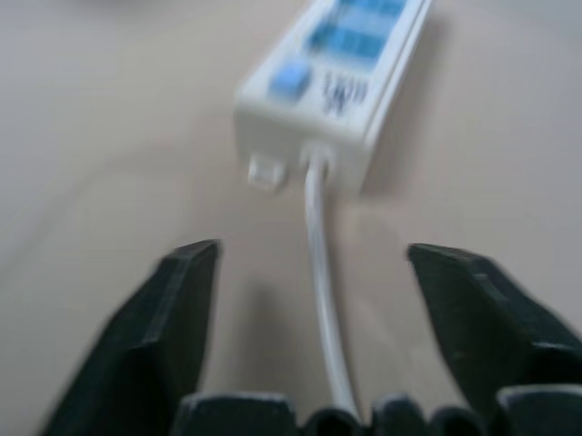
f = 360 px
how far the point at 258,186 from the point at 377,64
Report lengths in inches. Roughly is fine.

3

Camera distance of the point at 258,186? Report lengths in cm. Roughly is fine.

16

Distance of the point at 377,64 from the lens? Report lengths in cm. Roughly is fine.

17

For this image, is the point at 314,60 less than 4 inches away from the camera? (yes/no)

No.

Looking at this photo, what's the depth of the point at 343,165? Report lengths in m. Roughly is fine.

0.15

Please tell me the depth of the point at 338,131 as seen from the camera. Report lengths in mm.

141

